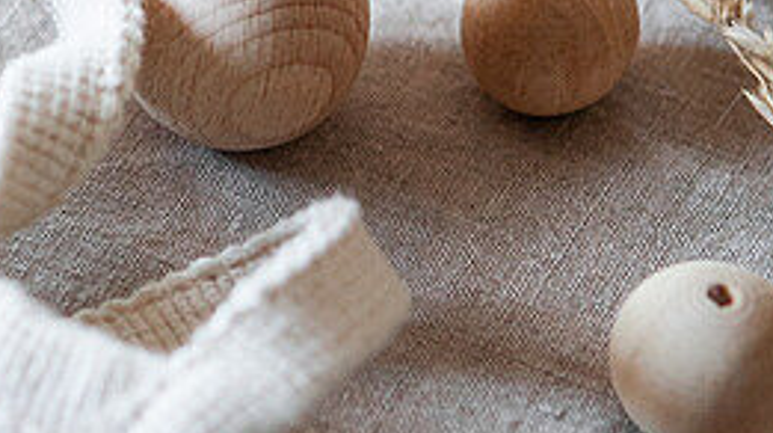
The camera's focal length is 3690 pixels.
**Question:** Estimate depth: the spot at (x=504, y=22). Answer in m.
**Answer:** 0.464m.

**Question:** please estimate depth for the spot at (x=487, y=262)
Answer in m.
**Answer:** Around 0.456m.

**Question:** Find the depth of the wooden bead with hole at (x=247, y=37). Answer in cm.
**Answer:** 44.9cm.

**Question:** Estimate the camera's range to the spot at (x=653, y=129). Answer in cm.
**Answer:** Roughly 47.3cm from the viewpoint.

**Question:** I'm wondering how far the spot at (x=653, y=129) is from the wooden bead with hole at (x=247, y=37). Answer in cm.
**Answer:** approx 6.0cm

